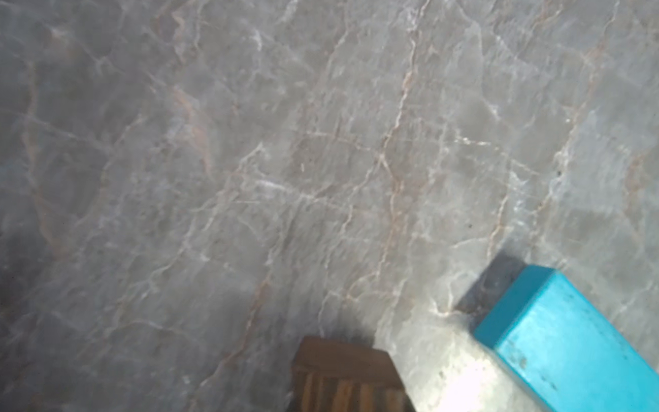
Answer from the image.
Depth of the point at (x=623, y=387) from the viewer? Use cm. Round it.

approximately 9 centimeters

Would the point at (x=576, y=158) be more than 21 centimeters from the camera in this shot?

no

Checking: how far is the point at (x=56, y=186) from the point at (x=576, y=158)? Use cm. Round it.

approximately 16 centimeters

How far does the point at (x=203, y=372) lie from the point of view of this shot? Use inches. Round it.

approximately 4 inches

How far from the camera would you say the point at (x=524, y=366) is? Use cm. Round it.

approximately 9 centimeters

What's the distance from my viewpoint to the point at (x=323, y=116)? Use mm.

approximately 110 millimeters

